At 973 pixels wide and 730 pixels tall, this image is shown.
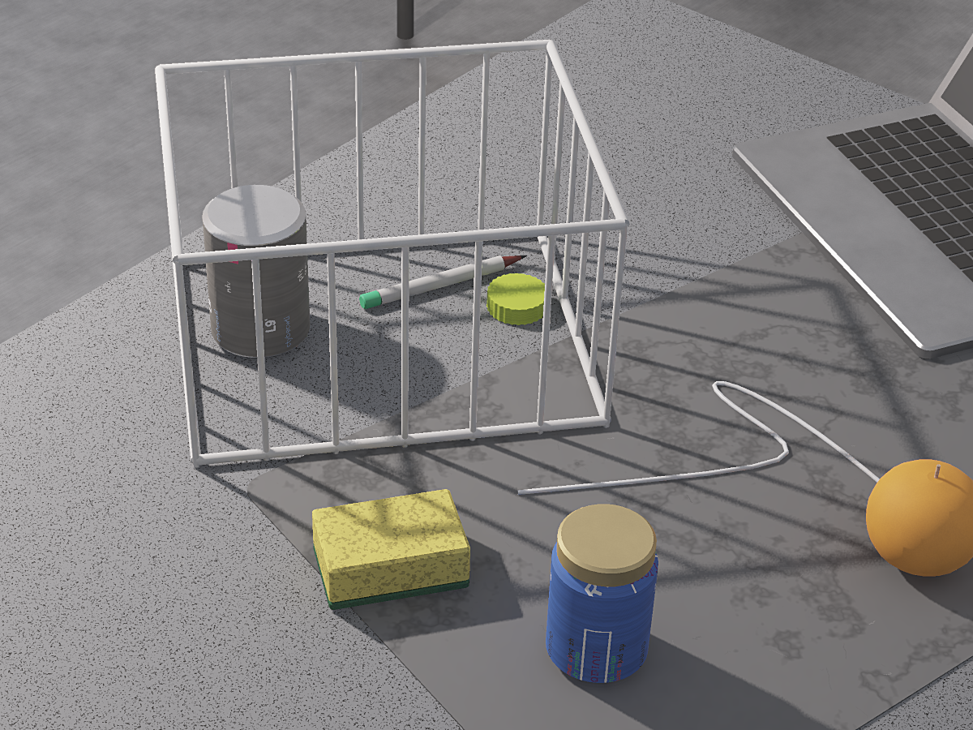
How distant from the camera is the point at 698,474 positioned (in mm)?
1323

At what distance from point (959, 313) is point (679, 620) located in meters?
0.397

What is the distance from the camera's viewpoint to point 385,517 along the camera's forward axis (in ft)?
4.044

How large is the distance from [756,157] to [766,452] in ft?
1.202

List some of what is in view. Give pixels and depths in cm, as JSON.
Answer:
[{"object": "jar", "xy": [602, 593], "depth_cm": 112.2}]

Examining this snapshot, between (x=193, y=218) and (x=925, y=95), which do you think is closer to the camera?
(x=193, y=218)

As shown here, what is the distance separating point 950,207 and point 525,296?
1.244ft

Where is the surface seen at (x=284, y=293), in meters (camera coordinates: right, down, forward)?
(-0.146, -0.052, 1.379)

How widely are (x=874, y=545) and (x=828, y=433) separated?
0.138m

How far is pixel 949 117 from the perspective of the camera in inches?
66.23

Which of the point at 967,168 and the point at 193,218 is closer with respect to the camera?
the point at 967,168

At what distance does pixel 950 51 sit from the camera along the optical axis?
313.7cm

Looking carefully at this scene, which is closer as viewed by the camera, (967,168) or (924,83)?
(967,168)

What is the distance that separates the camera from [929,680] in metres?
1.185

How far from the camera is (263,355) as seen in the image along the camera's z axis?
1267 mm

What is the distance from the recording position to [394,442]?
1.334 meters

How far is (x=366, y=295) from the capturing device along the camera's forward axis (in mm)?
1457

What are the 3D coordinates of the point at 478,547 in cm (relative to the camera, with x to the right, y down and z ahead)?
(-0.5, 12.1, 126.5)
